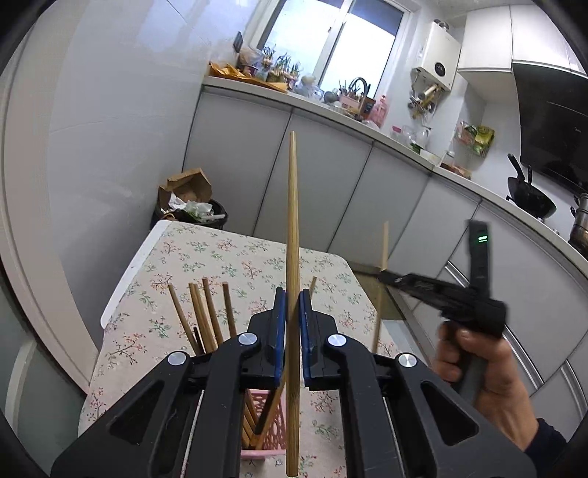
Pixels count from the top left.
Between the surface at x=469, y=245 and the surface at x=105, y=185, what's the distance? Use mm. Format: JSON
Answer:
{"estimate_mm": 632}
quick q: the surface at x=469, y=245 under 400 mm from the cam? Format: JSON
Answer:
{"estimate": true}
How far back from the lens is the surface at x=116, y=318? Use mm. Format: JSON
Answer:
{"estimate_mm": 275}
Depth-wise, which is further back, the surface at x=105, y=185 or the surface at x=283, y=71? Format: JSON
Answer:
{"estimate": "surface at x=283, y=71"}
